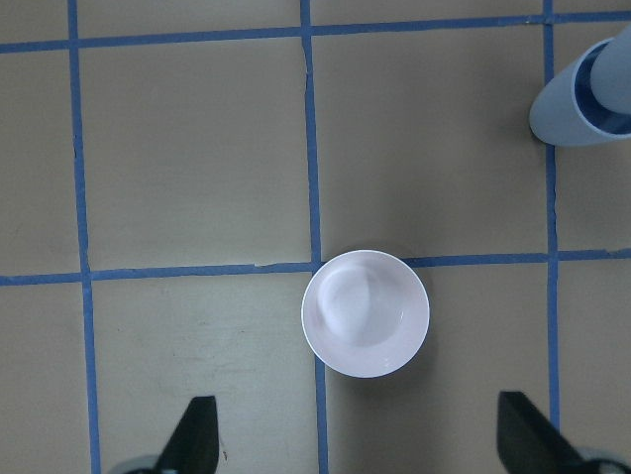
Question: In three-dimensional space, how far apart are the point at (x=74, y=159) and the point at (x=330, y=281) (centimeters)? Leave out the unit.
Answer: 29.4

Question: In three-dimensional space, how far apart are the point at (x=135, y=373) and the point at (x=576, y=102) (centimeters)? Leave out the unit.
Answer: 48.5

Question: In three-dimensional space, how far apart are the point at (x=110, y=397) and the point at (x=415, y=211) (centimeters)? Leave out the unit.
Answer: 37.4

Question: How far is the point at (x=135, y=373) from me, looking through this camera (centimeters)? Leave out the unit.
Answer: 48.3

